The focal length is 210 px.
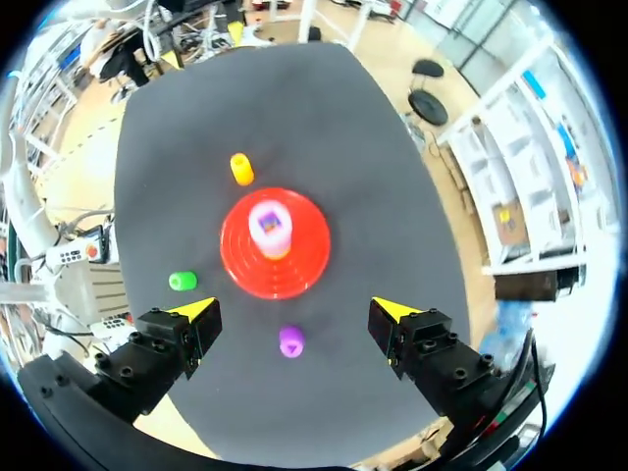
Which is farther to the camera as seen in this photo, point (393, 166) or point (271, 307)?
point (393, 166)

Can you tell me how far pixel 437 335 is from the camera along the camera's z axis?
0.064 meters

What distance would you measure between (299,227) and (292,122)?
0.215m

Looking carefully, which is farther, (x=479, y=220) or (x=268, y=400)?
(x=479, y=220)

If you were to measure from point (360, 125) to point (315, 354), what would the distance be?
0.441 m

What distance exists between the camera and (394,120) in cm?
39.1

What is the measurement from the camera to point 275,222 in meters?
0.206

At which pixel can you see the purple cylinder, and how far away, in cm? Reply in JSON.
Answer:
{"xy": [291, 340], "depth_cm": 24.7}

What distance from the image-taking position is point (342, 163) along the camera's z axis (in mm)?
359

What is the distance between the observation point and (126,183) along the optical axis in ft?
1.043

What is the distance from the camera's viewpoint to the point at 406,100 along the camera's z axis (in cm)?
131.3

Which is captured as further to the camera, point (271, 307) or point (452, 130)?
point (452, 130)

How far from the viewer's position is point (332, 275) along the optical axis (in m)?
0.322

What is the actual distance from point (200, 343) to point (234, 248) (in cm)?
22.9

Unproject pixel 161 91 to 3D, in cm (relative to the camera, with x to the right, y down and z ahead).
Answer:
(-37.6, -36.8, 36.5)

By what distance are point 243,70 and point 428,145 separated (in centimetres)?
140.8

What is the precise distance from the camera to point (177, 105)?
0.359m

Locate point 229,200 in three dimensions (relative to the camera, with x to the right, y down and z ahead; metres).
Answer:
(-0.122, -0.048, 0.330)
